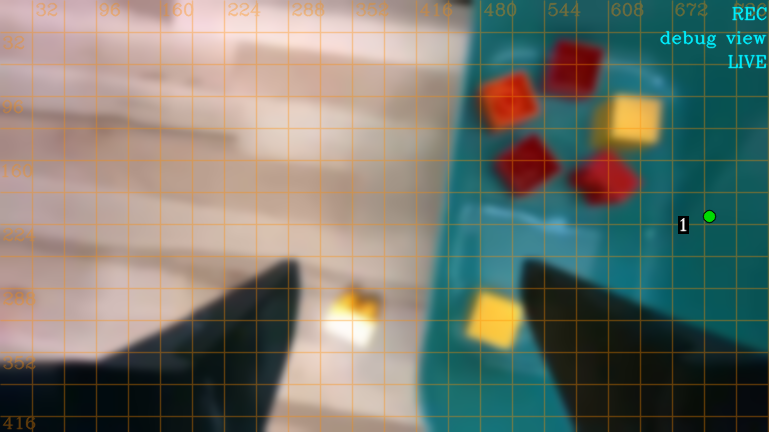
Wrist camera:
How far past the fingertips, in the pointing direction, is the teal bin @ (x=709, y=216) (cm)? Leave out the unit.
13.5

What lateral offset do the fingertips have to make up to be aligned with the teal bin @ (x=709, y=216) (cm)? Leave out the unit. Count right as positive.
+19.7

